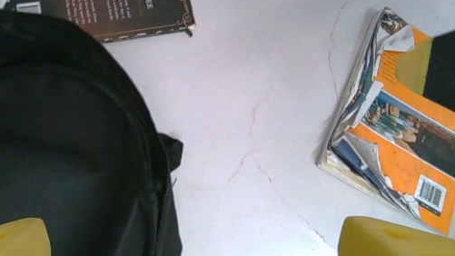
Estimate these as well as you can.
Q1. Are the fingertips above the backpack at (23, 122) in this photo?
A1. No.

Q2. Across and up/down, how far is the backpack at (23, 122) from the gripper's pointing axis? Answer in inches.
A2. 6.2 in left, 3.6 in down.

